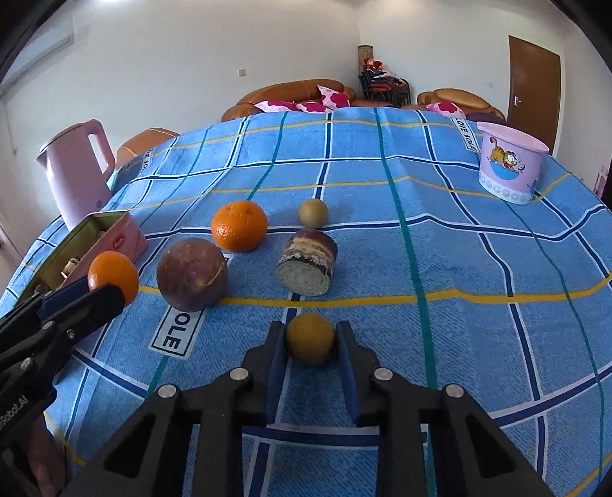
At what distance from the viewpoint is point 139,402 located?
3.80 inches

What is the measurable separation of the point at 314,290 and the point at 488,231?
0.17 m

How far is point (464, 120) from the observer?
31.1 centimetres

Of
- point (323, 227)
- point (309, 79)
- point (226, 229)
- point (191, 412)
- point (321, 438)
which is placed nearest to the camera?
point (191, 412)

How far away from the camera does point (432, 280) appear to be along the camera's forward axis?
137 mm

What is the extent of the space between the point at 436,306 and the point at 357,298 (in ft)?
0.16

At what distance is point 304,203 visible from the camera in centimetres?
20.1

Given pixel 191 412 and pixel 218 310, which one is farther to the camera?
pixel 218 310

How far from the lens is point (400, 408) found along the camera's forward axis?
0.06 m

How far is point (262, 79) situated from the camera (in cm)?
229.6

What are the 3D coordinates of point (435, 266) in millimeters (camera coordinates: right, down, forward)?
(87, 11, 144)

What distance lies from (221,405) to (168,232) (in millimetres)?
227

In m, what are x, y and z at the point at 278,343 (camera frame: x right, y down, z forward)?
(-0.012, 0.041, 0.097)

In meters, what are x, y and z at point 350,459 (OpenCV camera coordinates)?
(0.019, 0.090, 0.072)

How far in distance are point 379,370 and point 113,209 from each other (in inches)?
18.72

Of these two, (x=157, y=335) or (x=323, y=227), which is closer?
(x=157, y=335)

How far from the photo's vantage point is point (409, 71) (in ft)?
9.26

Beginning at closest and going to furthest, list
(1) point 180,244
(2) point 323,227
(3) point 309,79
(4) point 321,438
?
(4) point 321,438 → (1) point 180,244 → (2) point 323,227 → (3) point 309,79

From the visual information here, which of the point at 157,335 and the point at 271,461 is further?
the point at 157,335

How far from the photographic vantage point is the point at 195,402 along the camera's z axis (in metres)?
0.06

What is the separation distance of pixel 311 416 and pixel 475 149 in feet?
1.32

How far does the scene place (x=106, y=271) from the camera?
9.7 centimetres

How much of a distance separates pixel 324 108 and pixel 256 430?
271.3 cm
